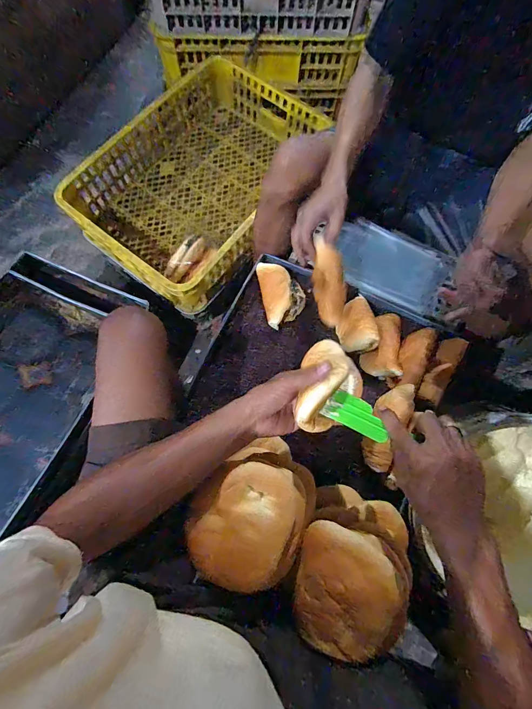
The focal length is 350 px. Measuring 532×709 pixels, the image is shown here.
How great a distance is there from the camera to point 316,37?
96.2 cm

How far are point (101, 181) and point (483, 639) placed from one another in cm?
109.5

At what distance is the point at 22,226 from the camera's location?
1.11m

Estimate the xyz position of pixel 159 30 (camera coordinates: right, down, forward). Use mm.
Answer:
(-293, -893, 952)

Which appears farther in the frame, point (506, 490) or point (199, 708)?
point (506, 490)

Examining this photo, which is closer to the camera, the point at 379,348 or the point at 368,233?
the point at 379,348

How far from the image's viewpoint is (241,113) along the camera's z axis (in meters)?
1.02

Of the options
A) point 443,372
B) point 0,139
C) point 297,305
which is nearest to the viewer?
point 443,372

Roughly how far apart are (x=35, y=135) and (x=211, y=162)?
21.87 inches

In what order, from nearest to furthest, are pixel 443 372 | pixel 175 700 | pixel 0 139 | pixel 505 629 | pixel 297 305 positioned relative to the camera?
pixel 175 700
pixel 505 629
pixel 443 372
pixel 297 305
pixel 0 139

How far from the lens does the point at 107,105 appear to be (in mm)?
1165

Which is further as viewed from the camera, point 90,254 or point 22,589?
point 90,254

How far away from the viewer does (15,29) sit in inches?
35.25

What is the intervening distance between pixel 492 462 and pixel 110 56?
1590 mm

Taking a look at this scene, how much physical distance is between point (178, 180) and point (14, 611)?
3.288 feet

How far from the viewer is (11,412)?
79.0cm

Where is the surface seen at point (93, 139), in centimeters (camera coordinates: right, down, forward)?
(-58.9, -73.3, 117.8)

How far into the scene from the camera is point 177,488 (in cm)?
42.5

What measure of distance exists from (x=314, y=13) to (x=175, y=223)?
0.66 m

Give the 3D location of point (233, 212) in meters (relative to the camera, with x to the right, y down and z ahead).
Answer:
(-0.091, -0.400, 0.974)

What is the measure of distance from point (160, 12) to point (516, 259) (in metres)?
1.07

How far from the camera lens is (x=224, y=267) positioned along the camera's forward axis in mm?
840

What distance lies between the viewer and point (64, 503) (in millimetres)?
366
